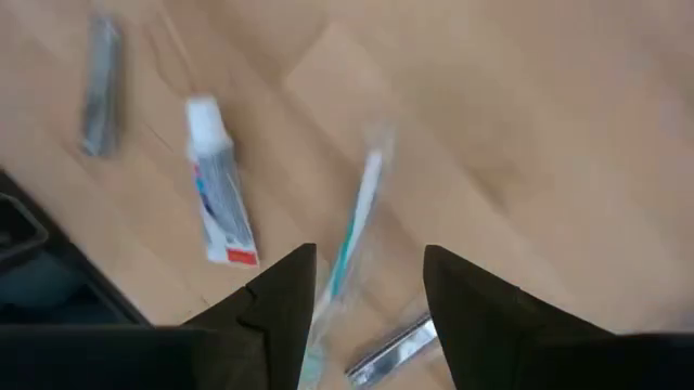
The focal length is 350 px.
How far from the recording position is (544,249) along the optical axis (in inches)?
6.97

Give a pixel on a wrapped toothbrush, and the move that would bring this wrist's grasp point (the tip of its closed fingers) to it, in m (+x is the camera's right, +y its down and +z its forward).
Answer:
(349, 244), offset (-0.007, 0.009, 0.092)

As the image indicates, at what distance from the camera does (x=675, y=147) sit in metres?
0.152

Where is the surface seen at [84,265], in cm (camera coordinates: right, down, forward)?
(-19.8, 5.3, 26.5)

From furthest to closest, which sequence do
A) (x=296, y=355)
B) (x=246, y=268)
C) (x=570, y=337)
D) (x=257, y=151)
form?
(x=246, y=268) > (x=257, y=151) > (x=296, y=355) > (x=570, y=337)

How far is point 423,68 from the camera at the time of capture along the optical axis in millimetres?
168

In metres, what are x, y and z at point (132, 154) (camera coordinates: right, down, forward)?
(-0.136, -0.027, 0.225)

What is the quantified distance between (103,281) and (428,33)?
0.283 m

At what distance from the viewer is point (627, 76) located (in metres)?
0.149

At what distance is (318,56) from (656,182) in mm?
169

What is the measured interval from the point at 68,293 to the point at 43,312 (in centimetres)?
1.9

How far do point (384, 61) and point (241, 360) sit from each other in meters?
0.156

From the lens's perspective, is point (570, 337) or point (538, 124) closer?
point (570, 337)

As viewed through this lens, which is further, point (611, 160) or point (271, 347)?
point (611, 160)

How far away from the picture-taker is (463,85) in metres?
0.166

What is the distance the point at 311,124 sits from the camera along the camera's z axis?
19.0 centimetres

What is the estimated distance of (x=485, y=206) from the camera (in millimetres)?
179

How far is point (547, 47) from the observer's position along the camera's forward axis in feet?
0.503
